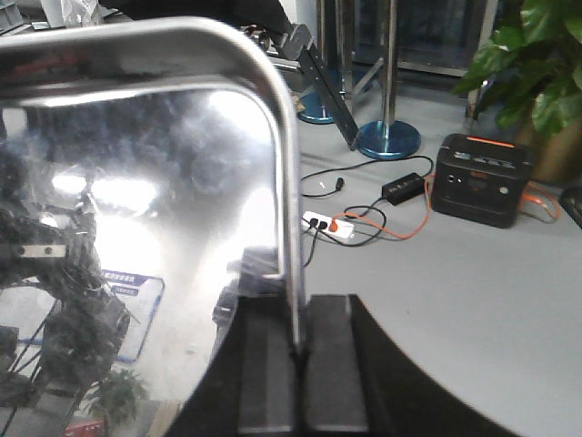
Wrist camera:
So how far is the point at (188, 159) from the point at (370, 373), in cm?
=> 11.6 cm.
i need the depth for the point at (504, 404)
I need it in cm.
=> 114.0 cm.
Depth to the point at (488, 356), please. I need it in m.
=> 1.243 m.
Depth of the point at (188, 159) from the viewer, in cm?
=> 17.6 cm.
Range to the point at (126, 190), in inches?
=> 7.4 in.
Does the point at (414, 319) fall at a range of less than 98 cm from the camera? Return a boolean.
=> False
